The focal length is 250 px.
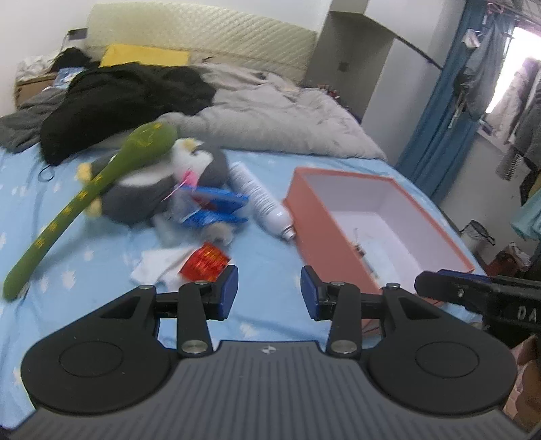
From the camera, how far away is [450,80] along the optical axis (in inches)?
64.75

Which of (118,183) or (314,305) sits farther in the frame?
(118,183)

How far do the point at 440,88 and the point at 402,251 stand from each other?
2.15m

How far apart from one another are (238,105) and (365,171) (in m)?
0.52

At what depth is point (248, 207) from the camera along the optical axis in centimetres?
49.4

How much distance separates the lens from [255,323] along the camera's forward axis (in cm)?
33.8

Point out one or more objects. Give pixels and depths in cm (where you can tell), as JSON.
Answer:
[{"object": "rail", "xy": [512, 9]}, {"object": "bright window", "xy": [517, 47]}, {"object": "white cabinet", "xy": [352, 61], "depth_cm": 189.6}]

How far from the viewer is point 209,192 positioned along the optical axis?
0.42 meters

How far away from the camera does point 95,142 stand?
0.53 m

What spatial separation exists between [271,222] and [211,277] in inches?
6.60

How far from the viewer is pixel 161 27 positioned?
1317 millimetres

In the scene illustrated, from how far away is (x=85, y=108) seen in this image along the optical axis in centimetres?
45.9

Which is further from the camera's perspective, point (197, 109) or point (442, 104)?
point (442, 104)

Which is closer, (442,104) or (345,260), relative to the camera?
(345,260)

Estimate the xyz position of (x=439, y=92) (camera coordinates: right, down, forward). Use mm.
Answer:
(1595, -1124, 1803)

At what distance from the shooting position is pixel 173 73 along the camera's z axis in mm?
844

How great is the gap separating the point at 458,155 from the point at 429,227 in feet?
6.23

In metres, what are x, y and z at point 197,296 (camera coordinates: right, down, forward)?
(-0.028, 0.032, 0.090)
